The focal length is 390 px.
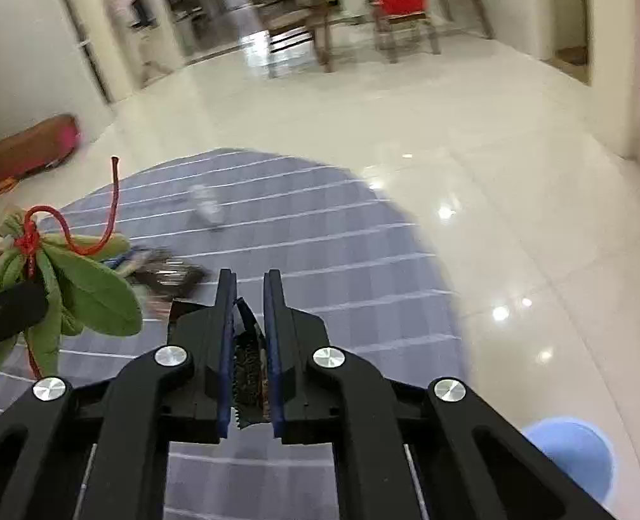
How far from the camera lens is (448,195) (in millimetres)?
1410

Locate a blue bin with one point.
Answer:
(572, 459)

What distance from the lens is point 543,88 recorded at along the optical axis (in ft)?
6.062

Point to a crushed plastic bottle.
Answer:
[207,208]

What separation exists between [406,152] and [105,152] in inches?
84.85

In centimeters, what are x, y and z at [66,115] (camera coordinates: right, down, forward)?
(-203.5, -111.8, 253.1)

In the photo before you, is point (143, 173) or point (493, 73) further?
point (493, 73)

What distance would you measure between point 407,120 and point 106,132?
2511 millimetres

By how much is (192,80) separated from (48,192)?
1847 mm

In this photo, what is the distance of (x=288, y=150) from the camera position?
1.908 metres

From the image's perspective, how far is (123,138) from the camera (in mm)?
2632

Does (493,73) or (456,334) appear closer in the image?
(456,334)

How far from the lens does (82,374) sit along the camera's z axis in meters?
0.265

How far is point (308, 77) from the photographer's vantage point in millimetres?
2657

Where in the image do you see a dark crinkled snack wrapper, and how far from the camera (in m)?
(248, 364), 0.104 m

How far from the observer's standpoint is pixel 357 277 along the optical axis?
29.3 centimetres

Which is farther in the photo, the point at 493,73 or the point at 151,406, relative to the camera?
the point at 493,73

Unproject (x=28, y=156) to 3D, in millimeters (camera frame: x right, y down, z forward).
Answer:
(-2300, -741, 2411)

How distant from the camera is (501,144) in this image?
5.137 feet

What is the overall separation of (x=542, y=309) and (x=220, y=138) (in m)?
1.934
